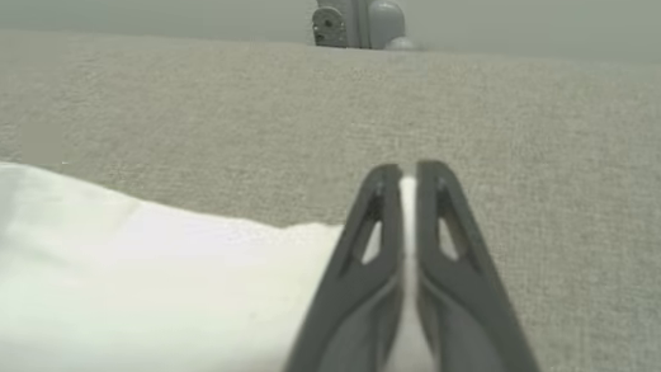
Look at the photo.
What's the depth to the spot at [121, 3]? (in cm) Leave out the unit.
72.1
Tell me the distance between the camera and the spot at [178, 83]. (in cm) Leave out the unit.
34.2
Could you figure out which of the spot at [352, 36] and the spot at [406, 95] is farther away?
spot at [352, 36]
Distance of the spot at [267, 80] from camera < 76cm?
yes
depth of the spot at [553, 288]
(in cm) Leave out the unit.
22.0
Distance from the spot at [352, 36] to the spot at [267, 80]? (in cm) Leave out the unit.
35.4
